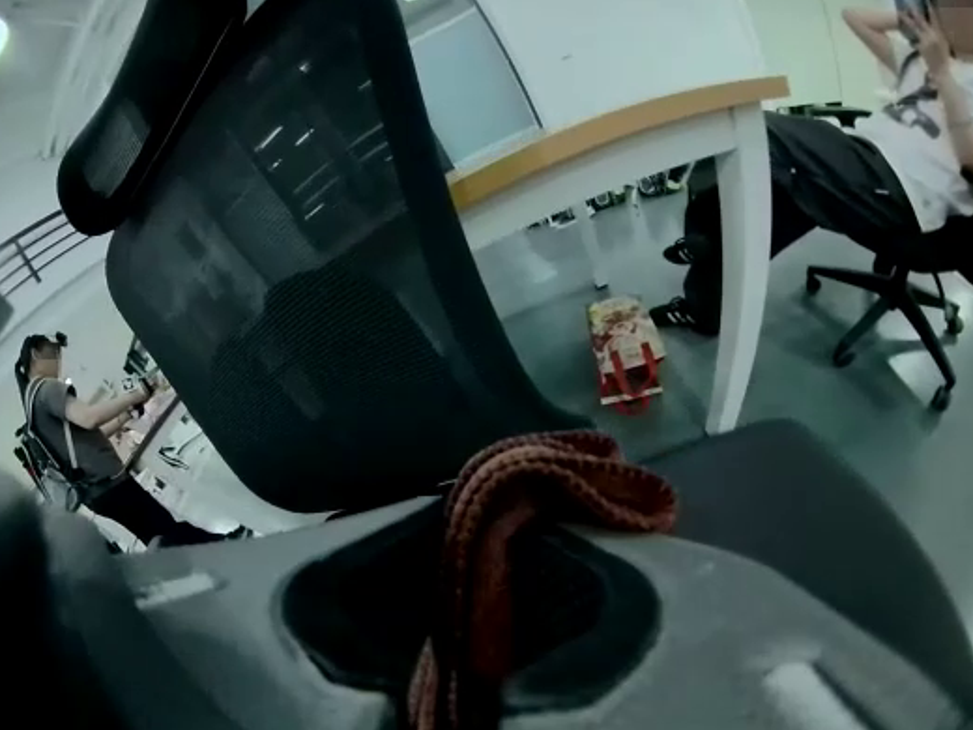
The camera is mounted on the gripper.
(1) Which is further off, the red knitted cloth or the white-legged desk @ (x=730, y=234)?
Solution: the white-legged desk
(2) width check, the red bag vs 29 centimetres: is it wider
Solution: no
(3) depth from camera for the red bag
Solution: 78.6 centimetres
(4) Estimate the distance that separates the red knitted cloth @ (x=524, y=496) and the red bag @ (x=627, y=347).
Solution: 82.9 centimetres
